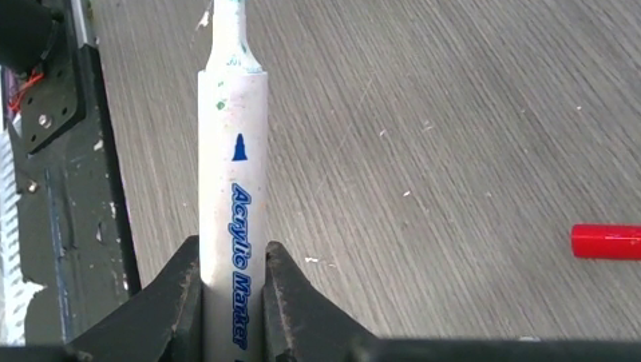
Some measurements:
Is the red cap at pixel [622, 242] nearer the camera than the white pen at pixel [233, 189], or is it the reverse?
The white pen.
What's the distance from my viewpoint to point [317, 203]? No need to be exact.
298 mm.
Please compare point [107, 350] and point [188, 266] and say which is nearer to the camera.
Point [107, 350].
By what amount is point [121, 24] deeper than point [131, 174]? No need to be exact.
58 mm.
